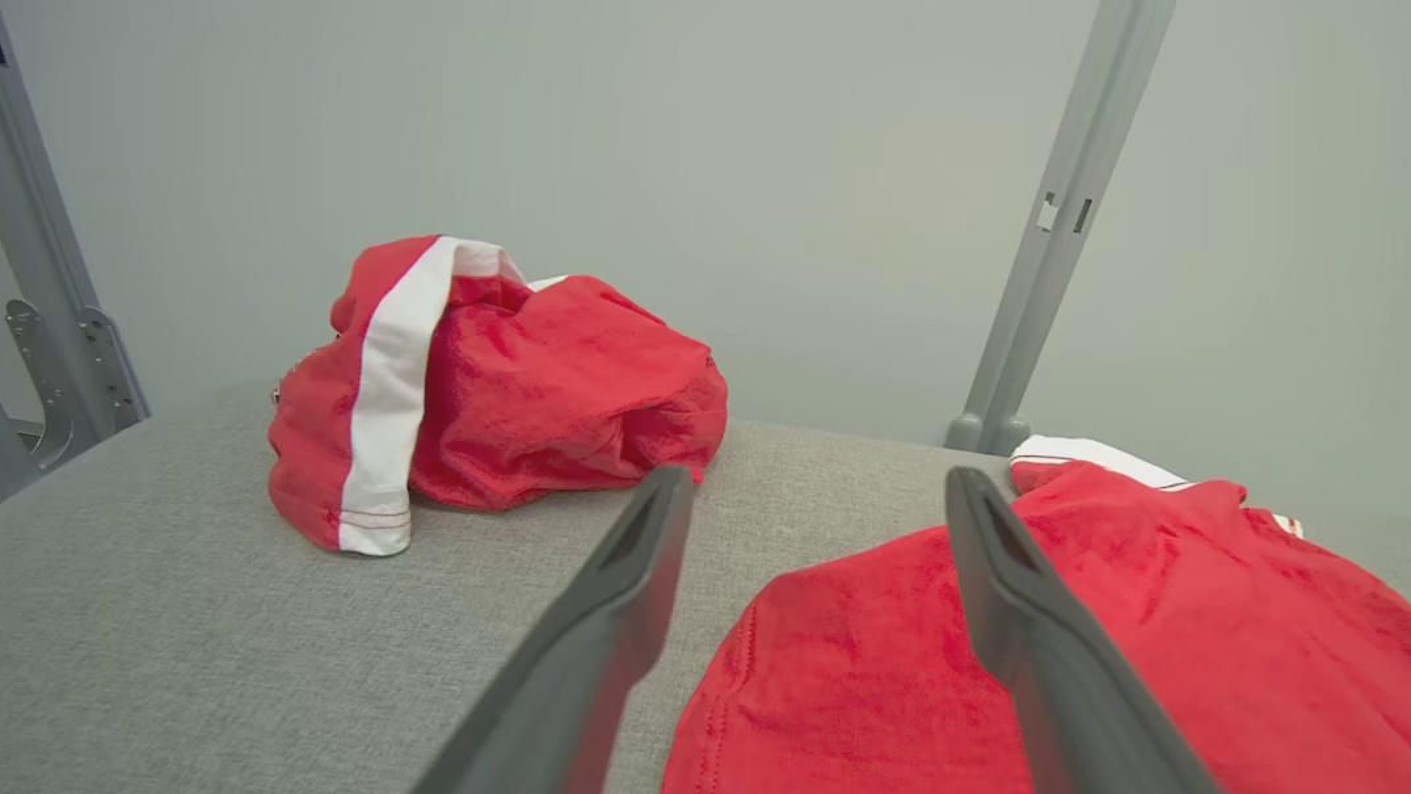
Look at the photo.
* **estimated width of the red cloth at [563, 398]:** 4.8 inches.
